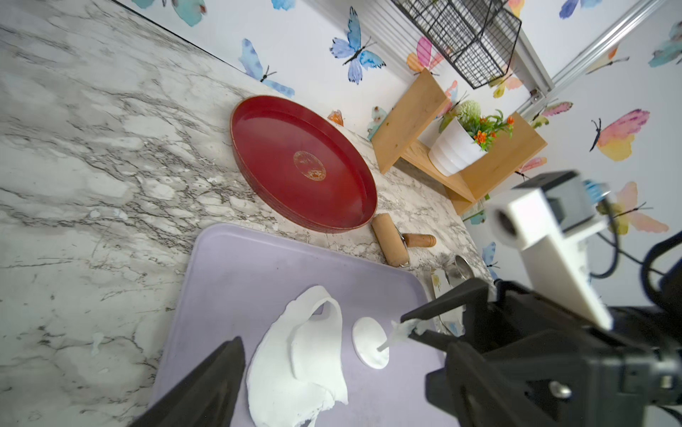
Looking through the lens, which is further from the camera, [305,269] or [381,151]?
[381,151]

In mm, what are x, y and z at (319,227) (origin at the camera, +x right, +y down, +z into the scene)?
(-38, 14, 366)

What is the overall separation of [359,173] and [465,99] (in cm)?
44.9

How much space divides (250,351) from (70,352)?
0.421 feet

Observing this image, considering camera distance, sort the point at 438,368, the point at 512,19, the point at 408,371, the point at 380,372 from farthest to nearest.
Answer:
the point at 512,19
the point at 438,368
the point at 408,371
the point at 380,372

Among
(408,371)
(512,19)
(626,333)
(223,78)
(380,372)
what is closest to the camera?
(626,333)

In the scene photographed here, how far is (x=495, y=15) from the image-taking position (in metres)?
0.506

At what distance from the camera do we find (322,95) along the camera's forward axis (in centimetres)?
61.4

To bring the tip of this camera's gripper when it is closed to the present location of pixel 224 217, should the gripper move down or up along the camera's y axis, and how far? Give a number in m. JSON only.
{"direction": "up", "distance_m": 0.051}

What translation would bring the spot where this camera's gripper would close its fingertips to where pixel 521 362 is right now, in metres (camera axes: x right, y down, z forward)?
(0.085, 0.015, 0.020)

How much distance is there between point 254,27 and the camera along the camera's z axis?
488mm

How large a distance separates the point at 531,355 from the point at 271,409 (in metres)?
0.217

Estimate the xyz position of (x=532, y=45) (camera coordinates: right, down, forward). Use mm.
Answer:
(508, -437, 644)

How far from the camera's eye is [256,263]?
29.1 centimetres

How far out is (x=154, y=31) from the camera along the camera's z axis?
416mm

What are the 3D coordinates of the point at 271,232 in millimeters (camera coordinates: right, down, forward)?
(-101, 19, 331)

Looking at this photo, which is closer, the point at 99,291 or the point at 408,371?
the point at 99,291

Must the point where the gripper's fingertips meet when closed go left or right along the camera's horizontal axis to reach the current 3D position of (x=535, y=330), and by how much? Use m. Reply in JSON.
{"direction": "right", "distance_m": 0.116}

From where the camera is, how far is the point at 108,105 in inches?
11.49

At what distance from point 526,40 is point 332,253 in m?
0.740

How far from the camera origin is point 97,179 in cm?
24.2

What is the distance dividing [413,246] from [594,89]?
714 mm

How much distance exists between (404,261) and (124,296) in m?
0.373

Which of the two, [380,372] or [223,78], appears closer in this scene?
[380,372]

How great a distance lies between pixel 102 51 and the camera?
33.1 centimetres

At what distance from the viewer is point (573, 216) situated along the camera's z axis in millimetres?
127

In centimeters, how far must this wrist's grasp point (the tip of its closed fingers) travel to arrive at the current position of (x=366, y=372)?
24.2
